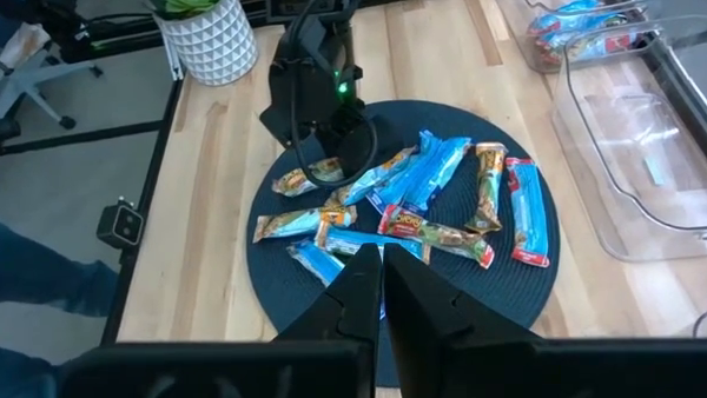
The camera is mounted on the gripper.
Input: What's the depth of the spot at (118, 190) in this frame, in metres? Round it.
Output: 1.70 metres
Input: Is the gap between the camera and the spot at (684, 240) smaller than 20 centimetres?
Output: no
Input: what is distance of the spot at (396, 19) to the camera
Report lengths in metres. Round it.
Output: 0.67 metres
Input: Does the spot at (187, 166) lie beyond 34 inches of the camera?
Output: no
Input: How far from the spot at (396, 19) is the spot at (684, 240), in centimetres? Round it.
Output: 53 centimetres
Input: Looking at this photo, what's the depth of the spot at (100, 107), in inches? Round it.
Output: 80 inches
